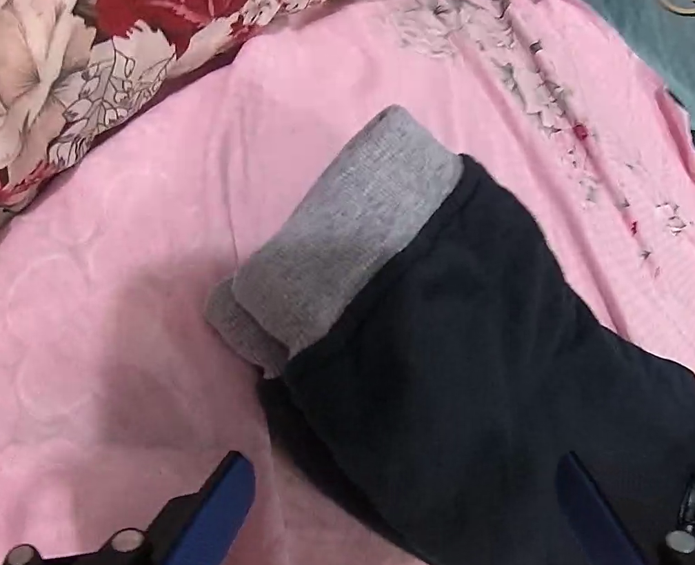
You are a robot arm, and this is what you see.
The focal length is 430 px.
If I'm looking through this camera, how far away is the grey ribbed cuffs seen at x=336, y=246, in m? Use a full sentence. The grey ribbed cuffs seen at x=336, y=246 sits 0.122 m from the camera.
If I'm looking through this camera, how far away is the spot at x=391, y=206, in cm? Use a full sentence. The camera sees the spot at x=391, y=206 at a depth of 13.2 cm.
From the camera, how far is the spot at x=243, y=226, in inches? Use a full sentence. Measured from the camera, the spot at x=243, y=226 is 6.6 in away.
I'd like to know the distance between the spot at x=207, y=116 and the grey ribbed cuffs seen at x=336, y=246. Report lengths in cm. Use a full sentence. Measured point to point, the spot at x=207, y=116 and the grey ribbed cuffs seen at x=336, y=246 are 11.4 cm apart.
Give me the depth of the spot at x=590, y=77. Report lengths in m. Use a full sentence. The spot at x=590, y=77 sits 0.366 m from the camera.
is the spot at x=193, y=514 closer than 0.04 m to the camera no
